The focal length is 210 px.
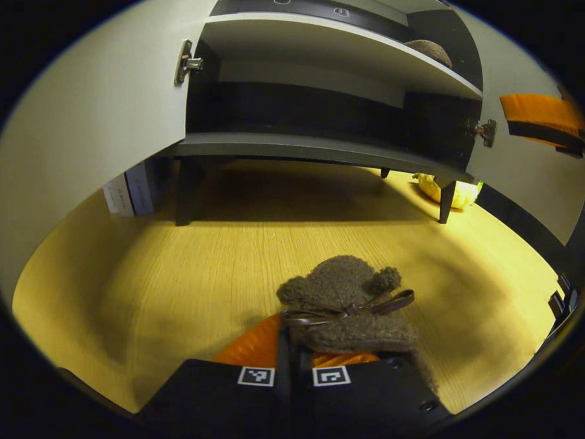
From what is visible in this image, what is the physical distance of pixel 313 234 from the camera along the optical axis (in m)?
0.285

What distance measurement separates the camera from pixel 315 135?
0.980 ft

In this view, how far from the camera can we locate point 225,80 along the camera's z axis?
38.1 cm

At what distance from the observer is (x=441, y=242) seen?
11.86 inches

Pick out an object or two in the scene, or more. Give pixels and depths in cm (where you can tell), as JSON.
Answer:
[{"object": "brown mound", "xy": [430, 47]}, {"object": "wooden floor", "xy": [152, 273], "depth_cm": 18.4}, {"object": "fuzzy brown shoe", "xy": [343, 299], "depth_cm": 11.8}]

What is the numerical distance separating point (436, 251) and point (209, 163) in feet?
1.221

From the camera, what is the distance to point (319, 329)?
0.309 ft

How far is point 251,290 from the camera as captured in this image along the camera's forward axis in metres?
0.191

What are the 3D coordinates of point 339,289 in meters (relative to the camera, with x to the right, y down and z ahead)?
(0.030, 0.052, 0.127)

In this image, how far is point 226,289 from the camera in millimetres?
188

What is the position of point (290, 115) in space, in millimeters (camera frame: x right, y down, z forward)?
(-6, -292, 453)

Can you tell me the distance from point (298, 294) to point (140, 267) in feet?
0.620

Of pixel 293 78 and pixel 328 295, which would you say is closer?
pixel 328 295

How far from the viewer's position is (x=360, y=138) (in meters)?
0.362

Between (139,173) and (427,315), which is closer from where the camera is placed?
(427,315)

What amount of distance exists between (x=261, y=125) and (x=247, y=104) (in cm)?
15.2

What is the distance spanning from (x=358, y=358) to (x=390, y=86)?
2.056 feet

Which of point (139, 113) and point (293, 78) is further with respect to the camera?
point (293, 78)
